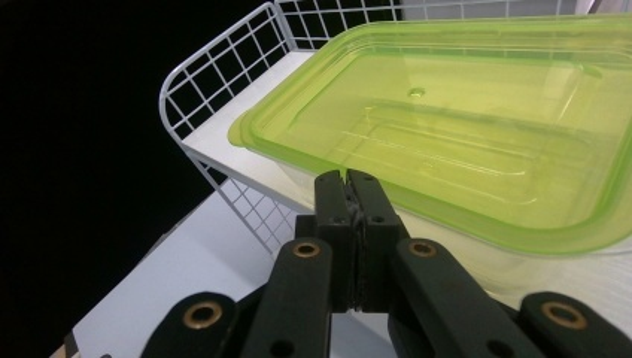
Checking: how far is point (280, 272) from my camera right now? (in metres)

0.064 metres

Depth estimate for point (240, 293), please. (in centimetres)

40.1 centimetres

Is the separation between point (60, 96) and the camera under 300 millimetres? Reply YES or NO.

NO

